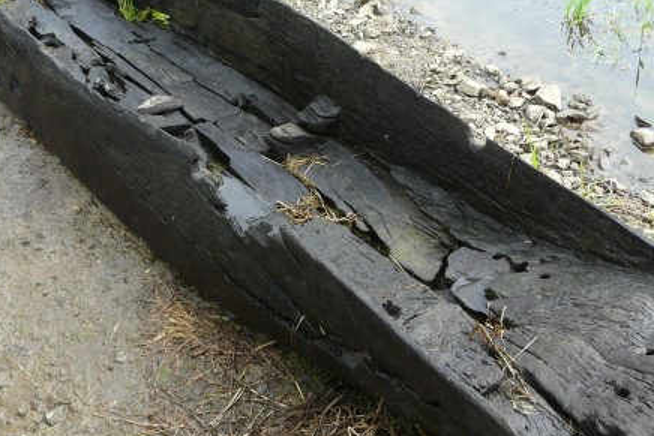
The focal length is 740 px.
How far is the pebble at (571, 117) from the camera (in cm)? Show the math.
Edges: (556, 116), (589, 116)
Actual size ≈ 18.2 cm
Apparent size = 589 - 556 = 33 px
Distance from the camera = focal length × actual size / apparent size = 740 × 18.2 / 33 = 408.1 cm
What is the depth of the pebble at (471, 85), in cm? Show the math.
Edges: (456, 84), (482, 95)
Actual size ≈ 16.6 cm
Apparent size = √((482 - 456)² + (95 - 84)²) = 28 px
Distance from the camera = focal length × actual size / apparent size = 740 × 16.6 / 28 = 438.7 cm
